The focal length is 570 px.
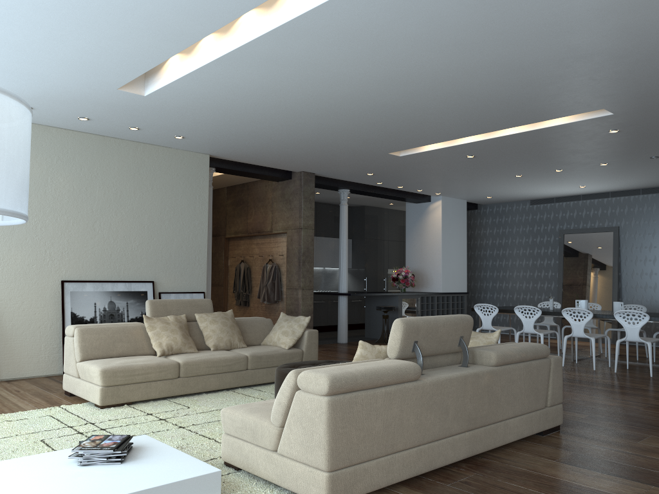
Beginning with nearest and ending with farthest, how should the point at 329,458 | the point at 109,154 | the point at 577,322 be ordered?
the point at 329,458, the point at 109,154, the point at 577,322

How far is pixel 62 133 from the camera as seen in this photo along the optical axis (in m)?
6.98

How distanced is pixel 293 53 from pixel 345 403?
2.92 meters

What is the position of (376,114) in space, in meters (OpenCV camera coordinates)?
(0.51, -1.46, 6.25)

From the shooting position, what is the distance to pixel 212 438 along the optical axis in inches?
163

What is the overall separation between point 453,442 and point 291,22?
9.96 feet

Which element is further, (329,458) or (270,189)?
(270,189)

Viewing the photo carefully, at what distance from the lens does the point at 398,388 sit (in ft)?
10.6

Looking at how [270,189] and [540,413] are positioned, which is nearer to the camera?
[540,413]

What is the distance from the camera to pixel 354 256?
14040mm

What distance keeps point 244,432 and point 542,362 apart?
236 cm

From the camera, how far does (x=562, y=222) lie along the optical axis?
1209cm

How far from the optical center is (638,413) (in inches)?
203

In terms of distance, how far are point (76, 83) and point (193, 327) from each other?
2.75 meters

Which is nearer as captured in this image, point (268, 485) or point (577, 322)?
point (268, 485)

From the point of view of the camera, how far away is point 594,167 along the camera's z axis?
902 centimetres

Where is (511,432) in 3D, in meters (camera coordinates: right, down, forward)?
(1.28, 1.30, 4.01)

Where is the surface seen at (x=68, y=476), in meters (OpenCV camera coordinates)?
(-1.30, 1.14, 2.84)

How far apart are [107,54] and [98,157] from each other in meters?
2.87

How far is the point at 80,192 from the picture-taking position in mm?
7106

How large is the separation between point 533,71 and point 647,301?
303 inches

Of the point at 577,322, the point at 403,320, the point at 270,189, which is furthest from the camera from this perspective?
the point at 270,189

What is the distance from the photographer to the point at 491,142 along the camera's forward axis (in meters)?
7.46
